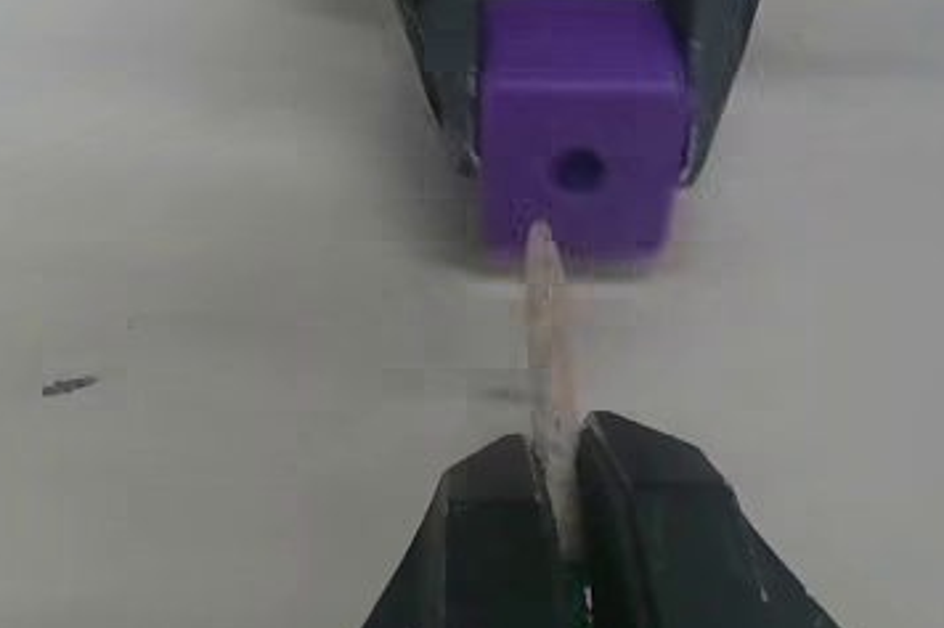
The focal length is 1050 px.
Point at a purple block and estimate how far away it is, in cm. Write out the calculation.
Position in the image: (582, 88)
Endpoints: (481, 121), (688, 131)
Size in pixels = sqrt((688 - 481)^2 + (131 - 121)^2) = 207 px
Actual size ≈ 2.9 cm
Distance = focal length * actual size / size in pixels = 1050 * 2.9 / 207 = 14.7 cm
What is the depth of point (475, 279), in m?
0.161
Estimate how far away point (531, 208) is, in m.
0.155
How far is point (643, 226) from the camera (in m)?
0.156
